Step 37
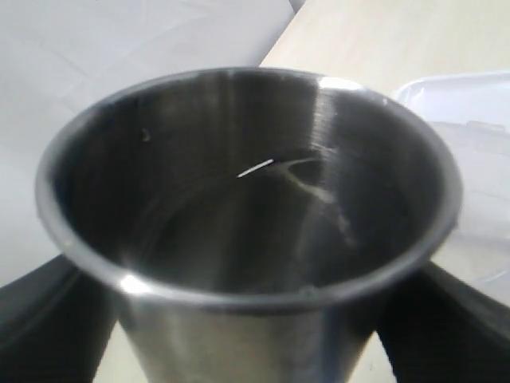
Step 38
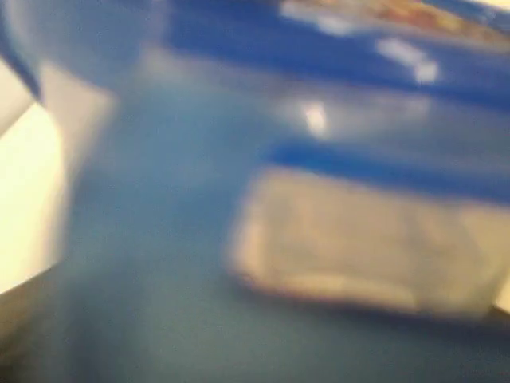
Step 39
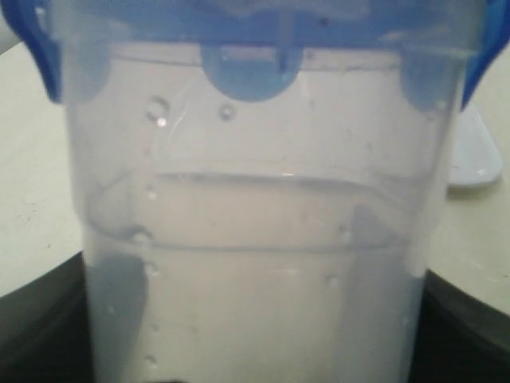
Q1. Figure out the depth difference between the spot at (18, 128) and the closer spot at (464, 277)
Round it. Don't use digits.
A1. Six inches.

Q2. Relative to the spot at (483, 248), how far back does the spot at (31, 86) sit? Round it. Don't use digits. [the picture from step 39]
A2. Seven inches.

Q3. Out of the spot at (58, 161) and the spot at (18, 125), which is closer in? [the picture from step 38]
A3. The spot at (58, 161).

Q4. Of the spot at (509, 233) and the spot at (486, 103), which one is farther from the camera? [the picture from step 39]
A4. The spot at (486, 103).

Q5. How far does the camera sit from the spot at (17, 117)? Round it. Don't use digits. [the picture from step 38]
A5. Twenty-two inches.

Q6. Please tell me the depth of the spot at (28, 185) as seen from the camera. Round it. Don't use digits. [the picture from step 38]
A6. Sixteen inches.

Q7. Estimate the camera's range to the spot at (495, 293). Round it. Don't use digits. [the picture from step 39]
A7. Eight inches.

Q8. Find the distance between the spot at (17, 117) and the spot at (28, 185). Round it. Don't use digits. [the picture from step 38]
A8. Nine inches.

